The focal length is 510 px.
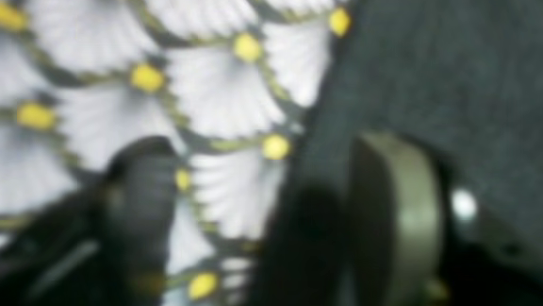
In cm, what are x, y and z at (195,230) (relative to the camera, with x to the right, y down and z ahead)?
(-1.9, 2.0, 12.8)

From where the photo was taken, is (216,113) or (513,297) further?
(216,113)

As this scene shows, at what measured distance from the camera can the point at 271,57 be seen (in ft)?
0.457

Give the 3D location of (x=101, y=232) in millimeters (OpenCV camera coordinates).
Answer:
(-29, 14, 85)

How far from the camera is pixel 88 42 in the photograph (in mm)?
132

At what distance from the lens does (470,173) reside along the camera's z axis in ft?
0.469

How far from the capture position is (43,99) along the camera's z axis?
0.127 metres

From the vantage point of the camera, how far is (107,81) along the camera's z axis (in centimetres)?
13.1

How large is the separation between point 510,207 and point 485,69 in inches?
1.57

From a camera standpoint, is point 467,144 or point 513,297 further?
point 467,144

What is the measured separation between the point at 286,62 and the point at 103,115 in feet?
0.162

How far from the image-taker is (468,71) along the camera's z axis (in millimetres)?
148

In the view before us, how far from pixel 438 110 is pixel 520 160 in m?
0.028

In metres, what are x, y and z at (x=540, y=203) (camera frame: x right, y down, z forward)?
(0.076, 0.015, 0.145)

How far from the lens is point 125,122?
0.424ft

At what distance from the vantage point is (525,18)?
0.155 meters

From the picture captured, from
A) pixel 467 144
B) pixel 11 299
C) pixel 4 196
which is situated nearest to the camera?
pixel 11 299

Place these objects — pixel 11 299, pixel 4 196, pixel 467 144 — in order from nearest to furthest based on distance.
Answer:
pixel 11 299, pixel 4 196, pixel 467 144

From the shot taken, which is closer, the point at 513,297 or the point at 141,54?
the point at 513,297

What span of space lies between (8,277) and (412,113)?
109mm

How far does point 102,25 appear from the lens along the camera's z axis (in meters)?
0.133

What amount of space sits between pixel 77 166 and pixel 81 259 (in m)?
0.050

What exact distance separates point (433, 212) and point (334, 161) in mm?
54
